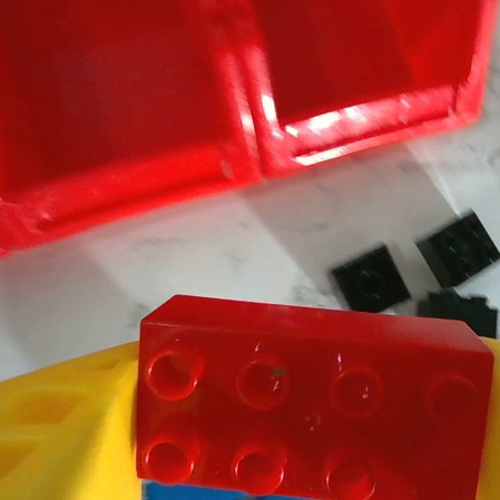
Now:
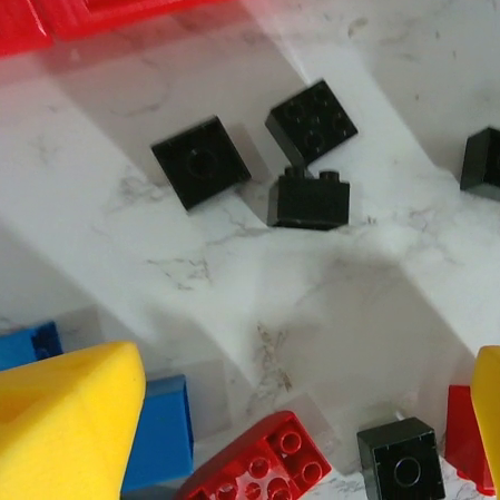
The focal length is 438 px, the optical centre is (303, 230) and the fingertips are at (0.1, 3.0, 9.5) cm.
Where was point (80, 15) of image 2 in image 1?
[287, 159]
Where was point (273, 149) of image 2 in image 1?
[422, 267]
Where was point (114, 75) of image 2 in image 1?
[293, 198]
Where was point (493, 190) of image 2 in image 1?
out of view
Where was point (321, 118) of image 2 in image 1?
[471, 247]
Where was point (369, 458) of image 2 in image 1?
out of view
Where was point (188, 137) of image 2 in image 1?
[361, 262]
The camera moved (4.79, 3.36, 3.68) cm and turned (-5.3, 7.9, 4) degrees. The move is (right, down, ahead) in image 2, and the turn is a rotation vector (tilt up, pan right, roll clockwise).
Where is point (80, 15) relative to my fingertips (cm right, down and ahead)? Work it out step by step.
Match in image 1: (287, 159)
Lens distortion: small
With the camera's turn undone = (287, 159) rotated by (5.3, -7.9, -4) degrees = (218, 119)
Disparity in x = 218 − 80 = 138 px
Pixels from centre = 218 − 303 = -85 px
Depth = (focal length × move right − pixels from centre × move ahead) ÷ disparity = (438 × 4.79 − (-85) × 3.68) ÷ 138 = (2098.02 − (-312.8)) ÷ 138 = 2410.82 ÷ 138 = 17.5 cm
Right of the camera ≈ -9.0 cm
Down from the camera ≈ -8.8 cm
From the fingertips = (right, down, depth) − fingertips = (-9.0, -8.8, 17.5) − (0.1, 3.0, 9.5) = (-9.1, -11.8, 8.0) cm
Between the fingers? no
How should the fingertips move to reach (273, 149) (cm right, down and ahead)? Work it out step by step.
Match in image 1: (422, 267)
Lens distortion: small
With the camera's turn undone = (422, 267) rotated by (5.3, -7.9, -4) degrees = (360, 220)
Disparity in x = 360 − 273 = 87 px
Pixels from centre = 360 − 303 = 57 px
Depth = (focal length × move right − pixels from centre × move ahead) ÷ disparity = (438 × 4.79 − 57 × 3.68) ÷ 87 = (2098.02 − 209.76) ÷ 87 = 1888.26 ÷ 87 = 21.7 cm
Right of the camera = (x − centre x) × depth ÷ focal length = (273 − 303) × 21.7 ÷ 438 = -1.5 cm
Down from the camera = (y − centre y) × depth ÷ focal length = (149 − 230) × 21.7 ÷ 438 = -4.0 cm
From the fingertips = (right, down, depth) − fingertips = (-1.5, -4.0, 21.7) − (0.1, 3.0, 9.5) = (-1.6, -7.0, 12.2) cm
Between the fingers? no
